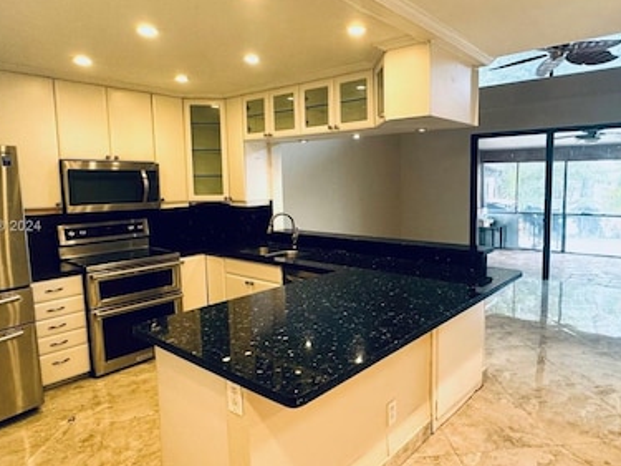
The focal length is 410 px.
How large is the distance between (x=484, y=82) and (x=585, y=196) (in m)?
2.39

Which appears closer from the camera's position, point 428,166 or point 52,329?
point 52,329

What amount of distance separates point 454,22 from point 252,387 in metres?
2.21

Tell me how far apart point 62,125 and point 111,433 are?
2361 mm

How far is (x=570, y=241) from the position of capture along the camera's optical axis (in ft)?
21.5

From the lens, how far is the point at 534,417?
2.48 metres

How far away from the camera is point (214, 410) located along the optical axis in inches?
65.0

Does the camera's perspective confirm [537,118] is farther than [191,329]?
Yes

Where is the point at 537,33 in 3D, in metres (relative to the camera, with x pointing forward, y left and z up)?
(2.44, -1.45, 1.26)

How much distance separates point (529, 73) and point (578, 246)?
3.07 m

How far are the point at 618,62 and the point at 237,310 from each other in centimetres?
568

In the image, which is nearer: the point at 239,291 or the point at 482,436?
the point at 482,436

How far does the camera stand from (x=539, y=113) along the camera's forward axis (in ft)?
18.0

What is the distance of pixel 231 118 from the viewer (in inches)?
170

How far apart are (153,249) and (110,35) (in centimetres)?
193

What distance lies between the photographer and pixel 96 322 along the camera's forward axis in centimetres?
338

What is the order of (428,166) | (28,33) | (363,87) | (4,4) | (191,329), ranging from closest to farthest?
(191,329), (4,4), (28,33), (363,87), (428,166)

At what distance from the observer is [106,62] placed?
126 inches

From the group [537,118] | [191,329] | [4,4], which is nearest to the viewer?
[191,329]

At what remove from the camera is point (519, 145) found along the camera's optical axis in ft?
20.5

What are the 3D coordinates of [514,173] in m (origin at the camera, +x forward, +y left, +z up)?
(6.61, -3.48, 1.01)

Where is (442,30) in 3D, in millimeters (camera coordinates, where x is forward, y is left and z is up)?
(2374, -808, 1207)

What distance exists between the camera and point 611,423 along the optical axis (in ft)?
7.68
